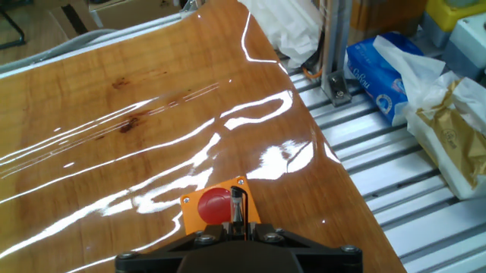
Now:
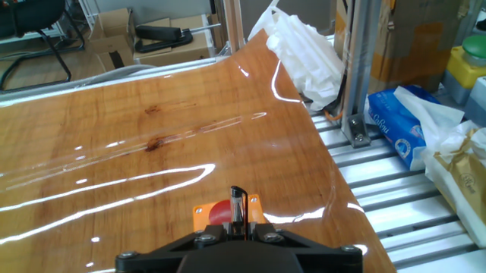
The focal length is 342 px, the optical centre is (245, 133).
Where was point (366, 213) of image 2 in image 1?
[352, 178]
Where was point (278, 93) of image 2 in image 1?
[253, 54]
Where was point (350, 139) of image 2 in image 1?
[331, 97]
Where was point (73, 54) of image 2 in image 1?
[21, 9]
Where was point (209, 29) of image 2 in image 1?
out of view
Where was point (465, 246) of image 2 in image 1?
[446, 200]
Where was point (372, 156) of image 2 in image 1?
[353, 114]
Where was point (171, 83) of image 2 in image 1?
[135, 49]
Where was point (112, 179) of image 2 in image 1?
[89, 167]
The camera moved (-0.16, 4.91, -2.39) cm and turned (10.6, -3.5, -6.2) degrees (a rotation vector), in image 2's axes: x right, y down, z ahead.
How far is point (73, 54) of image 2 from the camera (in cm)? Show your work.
Match in image 1: (21, 9)
Lens distortion: small
With the camera's turn undone = (21, 9) rotated by (-10.6, 3.5, 6.2) degrees = (70, 60)
Disparity in y = 60 - 54 = 6 px, too small to triangulate
Estimated depth ≈ 266.3 cm
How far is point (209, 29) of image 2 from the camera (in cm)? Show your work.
Match in image 1: out of view, so can't triangulate
Estimated depth ≈ 193.0 cm
